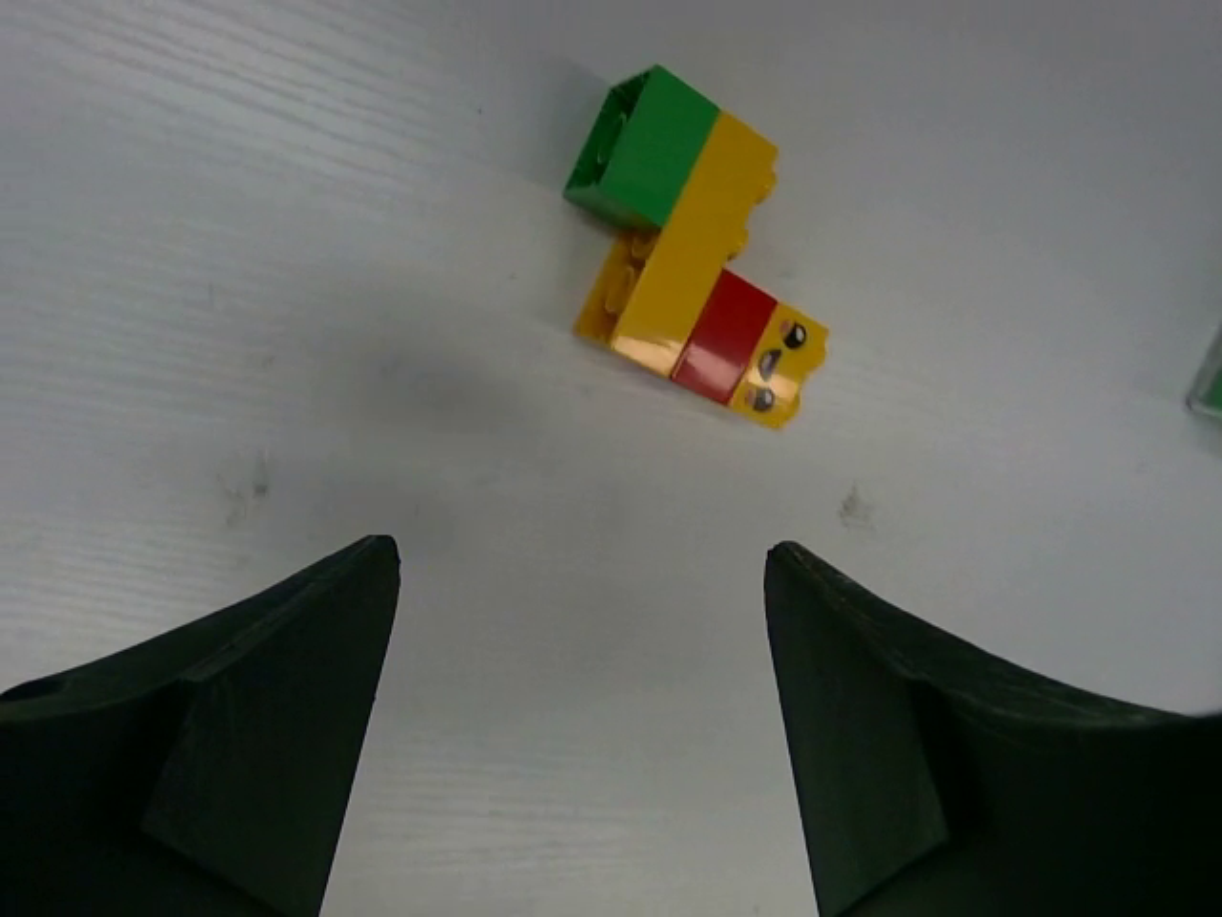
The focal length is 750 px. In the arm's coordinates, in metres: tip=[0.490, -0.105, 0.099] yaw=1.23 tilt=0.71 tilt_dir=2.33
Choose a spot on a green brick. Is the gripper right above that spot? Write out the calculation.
Green brick: pixel (642, 148)
Spot straight below the gripper: (492, 465)
Gap right in the picture ≈ 0.031 m
Gap up in the picture ≈ 0.083 m
Picture right, in the arm's axes = (cos(yaw), sin(yaw)) = (cos(1.23), sin(1.23)) = (0.334, 0.942)
Picture up, in the arm's axes = (-sin(yaw), cos(yaw)) = (-0.942, 0.334)
Move = gap right × picture right + gap up × picture up = 0.031 × (0.334, 0.942) + 0.083 × (-0.942, 0.334) = (-0.068, 0.057) m
New position = tip + move = (0.490, -0.105) + (-0.068, 0.057) = (0.422, -0.048) m
Length of the move = √((-0.068)² + 0.057²) = 0.089 m
Lined up (within 0.02 m)? 0.089 ≥ 0.02, so no
